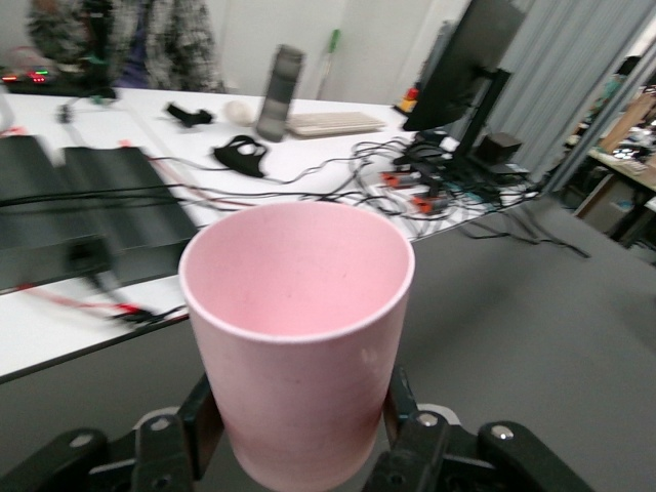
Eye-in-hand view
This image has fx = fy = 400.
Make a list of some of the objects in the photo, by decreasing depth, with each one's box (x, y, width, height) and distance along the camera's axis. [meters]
- green pen: [316, 29, 24, 70]; 2.537 m
- small black box: [475, 132, 47, 33]; 1.278 m
- white keyboard: [287, 112, 98, 25]; 1.113 m
- white computer mouse: [223, 100, 31, 27]; 0.989 m
- black computer monitor: [403, 0, 122, 131]; 0.910 m
- black plastic clip: [165, 102, 48, 26]; 0.862 m
- black power supply box: [60, 148, 138, 137]; 0.498 m

